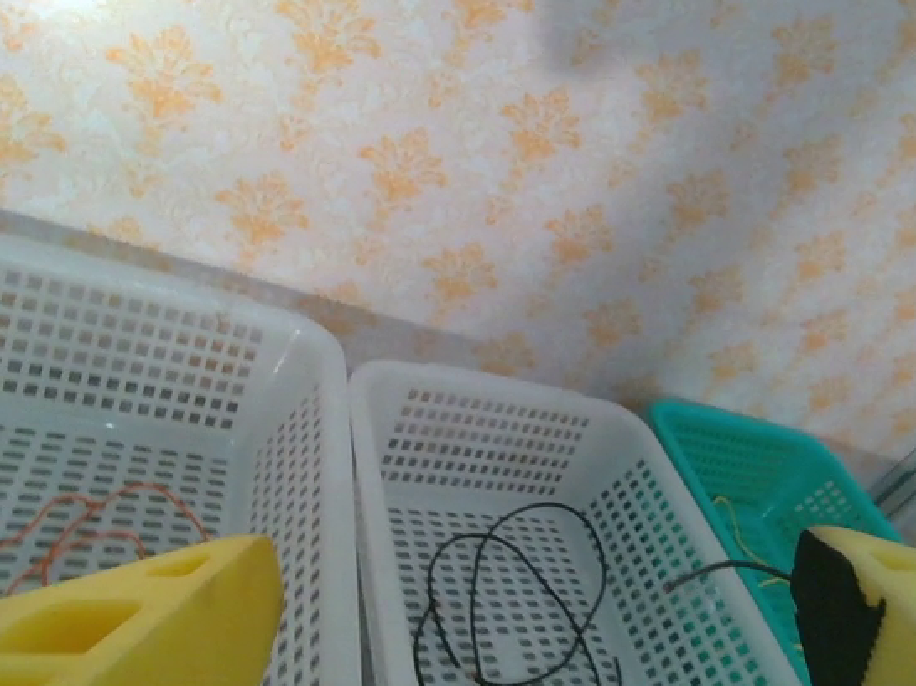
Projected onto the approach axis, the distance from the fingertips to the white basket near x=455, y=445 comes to 354 millimetres.
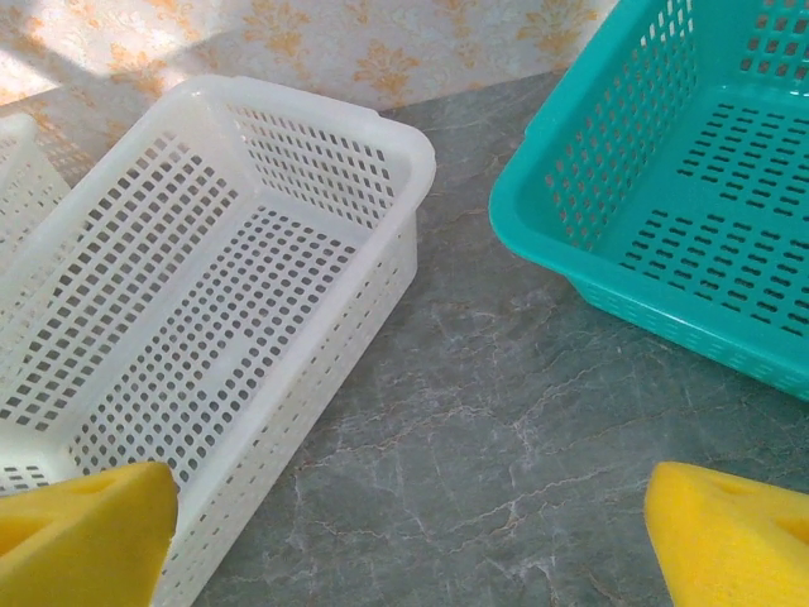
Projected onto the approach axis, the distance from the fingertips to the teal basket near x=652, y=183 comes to 260 millimetres.
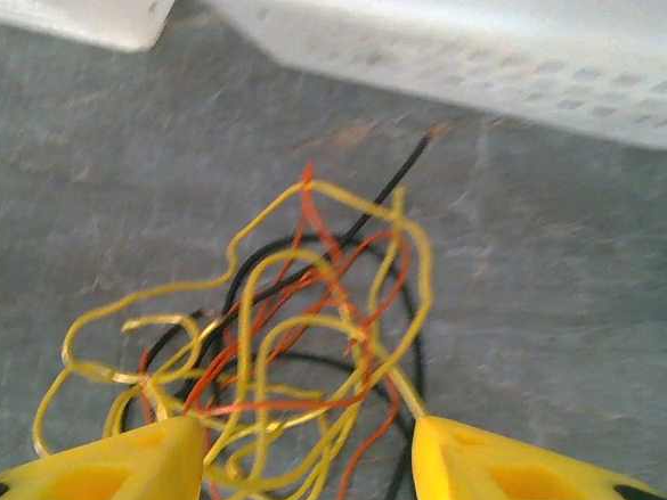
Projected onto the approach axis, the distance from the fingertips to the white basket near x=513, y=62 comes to 83 millimetres.
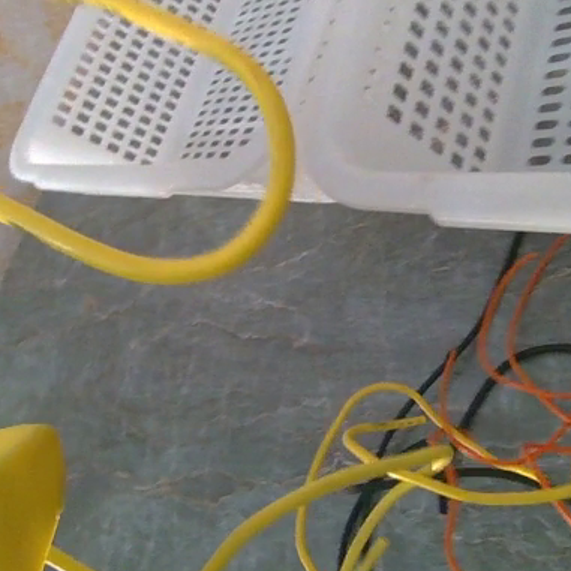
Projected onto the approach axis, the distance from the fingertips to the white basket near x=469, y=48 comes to 212 millimetres.
